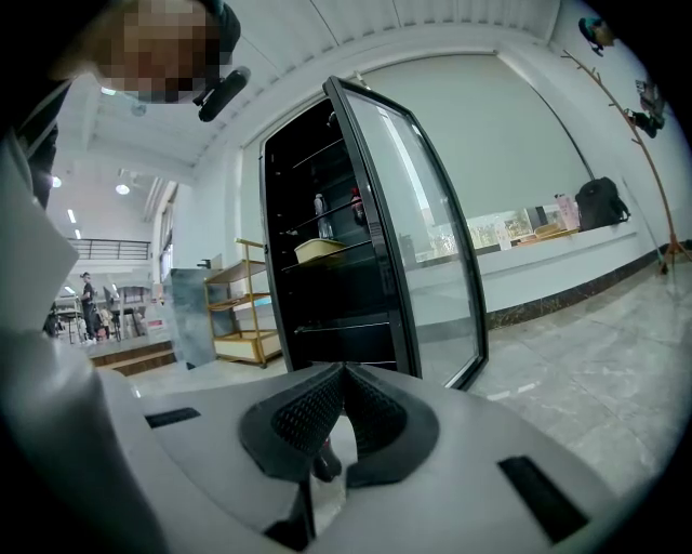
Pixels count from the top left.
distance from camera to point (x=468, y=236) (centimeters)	44.3
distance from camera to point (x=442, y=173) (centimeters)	45.8
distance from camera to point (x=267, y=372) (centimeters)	82.8
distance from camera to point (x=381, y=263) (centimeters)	31.6
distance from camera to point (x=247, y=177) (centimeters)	161.7
